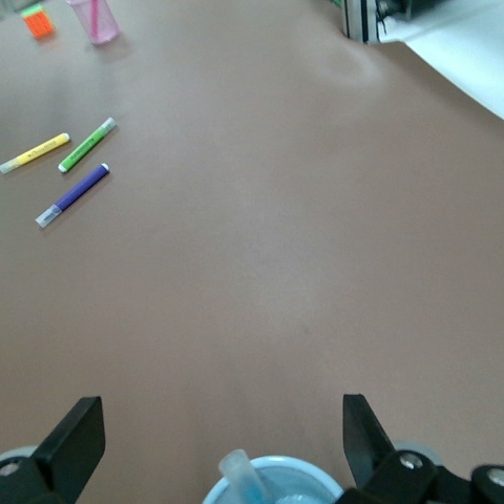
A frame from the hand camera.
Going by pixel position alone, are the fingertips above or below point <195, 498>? above
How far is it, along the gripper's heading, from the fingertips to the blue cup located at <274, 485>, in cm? 7.0 cm
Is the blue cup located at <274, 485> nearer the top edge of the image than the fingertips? no
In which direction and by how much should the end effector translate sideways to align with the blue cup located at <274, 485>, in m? right by 0.026 m
